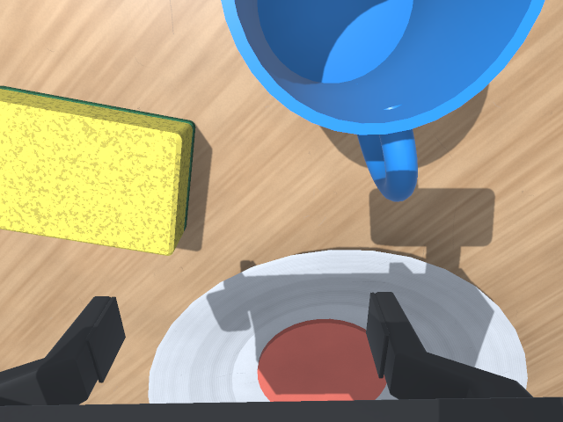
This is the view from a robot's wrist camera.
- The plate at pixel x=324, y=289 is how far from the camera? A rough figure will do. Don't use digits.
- twenty-three centimetres
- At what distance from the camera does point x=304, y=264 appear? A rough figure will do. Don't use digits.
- twenty centimetres
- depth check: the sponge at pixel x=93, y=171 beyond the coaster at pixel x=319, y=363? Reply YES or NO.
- NO
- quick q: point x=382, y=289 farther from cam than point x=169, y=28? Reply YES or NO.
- YES
